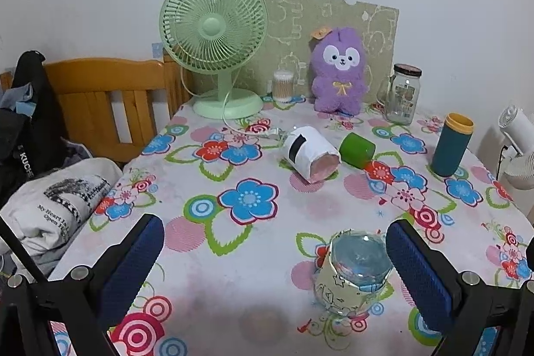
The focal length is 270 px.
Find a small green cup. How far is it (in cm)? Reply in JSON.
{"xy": [356, 149], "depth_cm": 42.5}
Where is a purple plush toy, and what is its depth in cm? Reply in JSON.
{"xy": [339, 87], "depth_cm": 61.7}
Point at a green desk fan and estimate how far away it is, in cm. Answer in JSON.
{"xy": [213, 18], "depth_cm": 45.3}
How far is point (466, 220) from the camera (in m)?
0.32
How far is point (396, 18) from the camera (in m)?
0.62
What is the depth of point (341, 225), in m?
0.33
